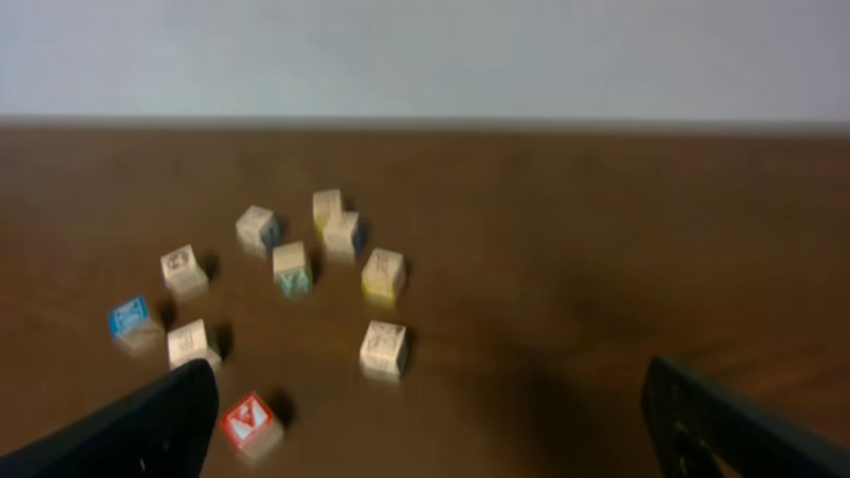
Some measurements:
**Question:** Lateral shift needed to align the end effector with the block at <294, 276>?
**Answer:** 11.7cm left, roughly.

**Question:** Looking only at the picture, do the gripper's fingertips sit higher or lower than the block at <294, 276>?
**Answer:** The gripper's fingertips are lower in the picture.

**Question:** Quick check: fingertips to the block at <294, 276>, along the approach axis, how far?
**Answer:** 26.9cm from the fingertips.

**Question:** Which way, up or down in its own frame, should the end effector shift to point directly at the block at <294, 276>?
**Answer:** It's down in the gripper's frame.

